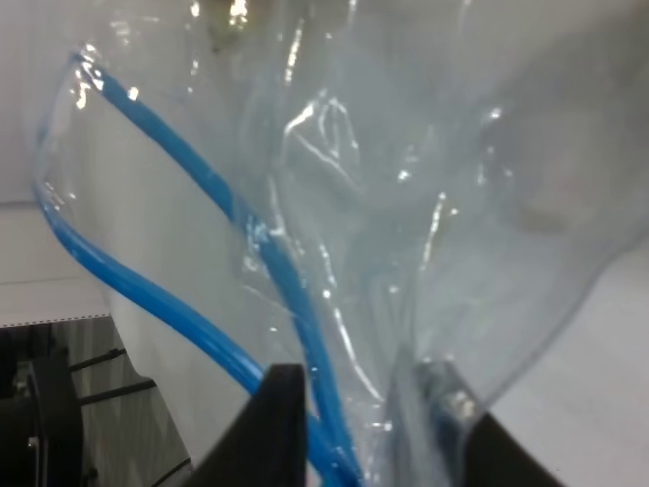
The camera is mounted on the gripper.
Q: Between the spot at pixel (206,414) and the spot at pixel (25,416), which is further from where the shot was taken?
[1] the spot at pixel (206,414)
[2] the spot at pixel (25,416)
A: [2] the spot at pixel (25,416)
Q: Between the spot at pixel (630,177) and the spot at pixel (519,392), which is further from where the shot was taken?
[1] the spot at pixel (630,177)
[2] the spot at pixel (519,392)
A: [2] the spot at pixel (519,392)
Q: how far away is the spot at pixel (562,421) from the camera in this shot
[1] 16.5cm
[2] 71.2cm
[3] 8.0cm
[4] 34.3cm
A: [1] 16.5cm
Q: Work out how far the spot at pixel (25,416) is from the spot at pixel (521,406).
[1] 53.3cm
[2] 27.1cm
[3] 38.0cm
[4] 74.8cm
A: [1] 53.3cm
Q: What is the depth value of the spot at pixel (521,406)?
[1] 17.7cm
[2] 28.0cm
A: [1] 17.7cm
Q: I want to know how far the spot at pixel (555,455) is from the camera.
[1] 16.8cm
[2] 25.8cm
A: [1] 16.8cm
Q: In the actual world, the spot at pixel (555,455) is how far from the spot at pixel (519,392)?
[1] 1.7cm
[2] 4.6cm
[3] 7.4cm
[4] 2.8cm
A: [1] 1.7cm
